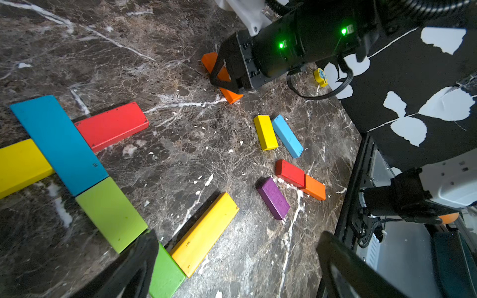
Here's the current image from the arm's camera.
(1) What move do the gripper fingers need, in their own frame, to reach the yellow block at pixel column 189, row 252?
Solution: 0.047 m left, 0.088 m down, 0.047 m forward
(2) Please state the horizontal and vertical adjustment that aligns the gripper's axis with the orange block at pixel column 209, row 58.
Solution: 0.042 m left, 0.082 m up
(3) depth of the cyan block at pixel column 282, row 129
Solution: ~0.334 m
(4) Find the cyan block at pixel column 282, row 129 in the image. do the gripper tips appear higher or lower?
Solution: lower
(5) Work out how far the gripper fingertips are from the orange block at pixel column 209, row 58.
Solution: ~0.272 m
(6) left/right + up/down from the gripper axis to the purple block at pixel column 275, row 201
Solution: 0.066 m right, 0.108 m down
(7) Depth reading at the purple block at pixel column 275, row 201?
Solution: ~0.266 m
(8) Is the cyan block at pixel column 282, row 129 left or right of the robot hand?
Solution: right
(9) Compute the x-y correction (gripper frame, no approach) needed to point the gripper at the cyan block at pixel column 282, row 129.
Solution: 0.096 m right, 0.038 m down
